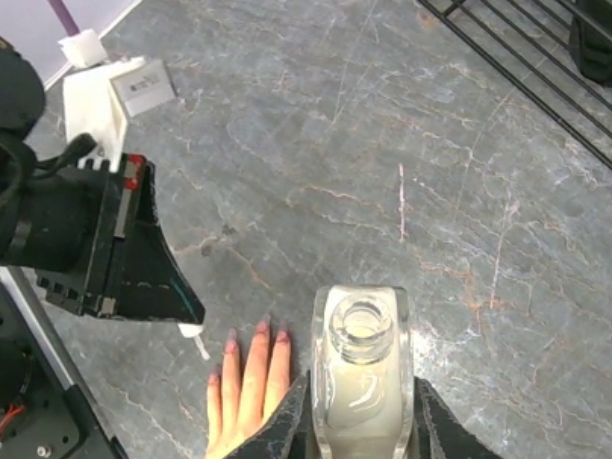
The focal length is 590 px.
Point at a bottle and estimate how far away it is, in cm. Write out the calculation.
Pixel: (362, 376)
Edge pixels: (311, 375), (412, 375)
Size in the image = 412 - 311 = 101 px
Physical size ≈ 2.2 cm
Distance from the camera = focal length * physical size / size in the image = 590 * 2.2 / 101 = 12.9 cm
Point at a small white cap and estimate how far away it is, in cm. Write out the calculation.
Pixel: (82, 47)
Edge pixels: (66, 57), (100, 43)
Size in the image = sqrt((100 - 66)^2 + (57 - 43)^2) = 37 px
Physical size ≈ 2.2 cm
Distance from the camera = focal length * physical size / size in the image = 590 * 2.2 / 37 = 35.1 cm
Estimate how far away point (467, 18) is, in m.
0.503
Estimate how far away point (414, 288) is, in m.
0.464
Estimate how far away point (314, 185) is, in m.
0.508
